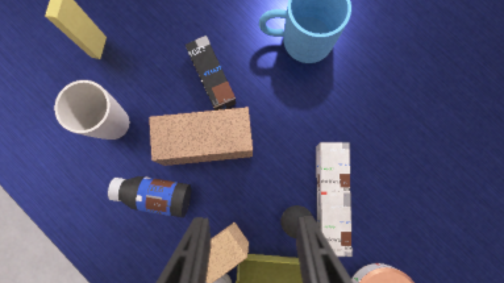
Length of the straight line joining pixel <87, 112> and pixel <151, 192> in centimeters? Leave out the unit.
15
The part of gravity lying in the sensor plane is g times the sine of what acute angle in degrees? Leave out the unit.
11
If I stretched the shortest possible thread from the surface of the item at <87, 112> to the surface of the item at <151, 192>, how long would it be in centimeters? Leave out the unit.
5
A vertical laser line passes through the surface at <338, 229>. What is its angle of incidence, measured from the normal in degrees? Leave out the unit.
0
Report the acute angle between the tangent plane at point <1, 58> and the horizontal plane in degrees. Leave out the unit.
0
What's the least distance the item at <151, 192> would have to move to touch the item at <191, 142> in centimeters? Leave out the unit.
2
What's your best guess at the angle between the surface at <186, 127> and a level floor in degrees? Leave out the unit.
0
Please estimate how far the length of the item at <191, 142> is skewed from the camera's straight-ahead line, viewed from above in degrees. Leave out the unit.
85
